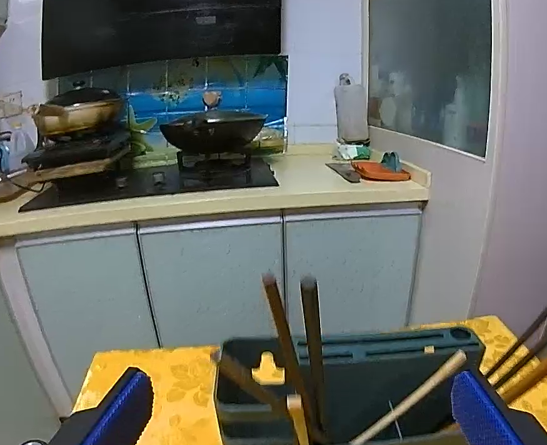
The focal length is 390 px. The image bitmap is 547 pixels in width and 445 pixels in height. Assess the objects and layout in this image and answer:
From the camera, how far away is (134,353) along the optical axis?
0.522 metres

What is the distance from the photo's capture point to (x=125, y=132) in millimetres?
1198

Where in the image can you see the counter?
[200, 203]

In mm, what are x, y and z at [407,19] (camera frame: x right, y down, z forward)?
(388, -629, 1005)

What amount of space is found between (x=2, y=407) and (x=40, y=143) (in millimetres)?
921

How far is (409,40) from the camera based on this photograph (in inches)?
40.03

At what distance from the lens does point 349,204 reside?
0.967 metres

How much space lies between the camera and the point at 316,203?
0.948m

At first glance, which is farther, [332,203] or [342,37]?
[342,37]

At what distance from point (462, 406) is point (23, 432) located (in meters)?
1.201

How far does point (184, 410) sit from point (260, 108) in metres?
1.179

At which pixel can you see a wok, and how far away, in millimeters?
(214, 129), 999 millimeters

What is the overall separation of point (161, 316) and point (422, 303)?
0.732 m

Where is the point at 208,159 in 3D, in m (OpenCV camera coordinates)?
(-0.199, -0.195, 1.160)

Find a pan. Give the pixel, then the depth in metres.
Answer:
(79,109), 0.961 metres

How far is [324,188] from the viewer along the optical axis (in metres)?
0.973

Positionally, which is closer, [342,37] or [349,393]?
[349,393]

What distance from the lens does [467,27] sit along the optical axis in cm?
71.6

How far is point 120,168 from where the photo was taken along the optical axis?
4.298ft

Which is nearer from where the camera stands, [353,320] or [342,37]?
[353,320]
